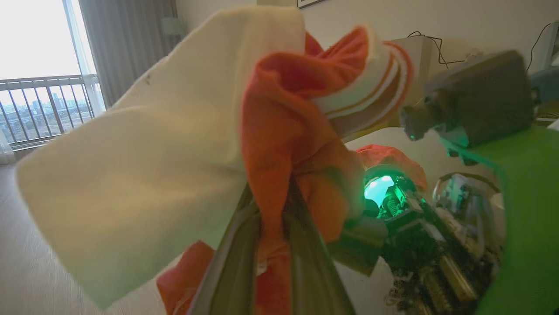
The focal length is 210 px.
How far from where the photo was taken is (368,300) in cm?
38.1

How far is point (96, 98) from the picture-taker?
2736mm

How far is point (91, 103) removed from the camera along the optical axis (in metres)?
2.710

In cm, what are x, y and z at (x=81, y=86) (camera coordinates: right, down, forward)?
(-247.7, -81.4, 261.4)

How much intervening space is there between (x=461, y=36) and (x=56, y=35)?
12.899 ft

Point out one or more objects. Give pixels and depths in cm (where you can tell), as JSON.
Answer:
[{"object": "clothing", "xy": [284, 131]}, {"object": "window", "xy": [39, 52]}, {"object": "curtain", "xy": [126, 44], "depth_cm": 279.5}]

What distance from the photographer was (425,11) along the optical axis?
4.523ft

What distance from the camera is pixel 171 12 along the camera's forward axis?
308.4cm

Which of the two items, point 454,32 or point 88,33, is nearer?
point 454,32

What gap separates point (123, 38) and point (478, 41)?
3.689 m

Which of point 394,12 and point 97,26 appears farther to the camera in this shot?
point 97,26

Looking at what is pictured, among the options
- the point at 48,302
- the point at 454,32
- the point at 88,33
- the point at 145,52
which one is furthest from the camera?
the point at 145,52

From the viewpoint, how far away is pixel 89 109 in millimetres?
2709

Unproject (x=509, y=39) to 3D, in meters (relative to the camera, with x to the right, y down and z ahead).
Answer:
(1.321, -0.638, 1.136)

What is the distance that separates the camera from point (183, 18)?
10.104ft

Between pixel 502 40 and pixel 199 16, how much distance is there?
9.937ft

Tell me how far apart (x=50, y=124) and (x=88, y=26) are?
127.1 centimetres

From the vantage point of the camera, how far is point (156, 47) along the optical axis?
3049 millimetres
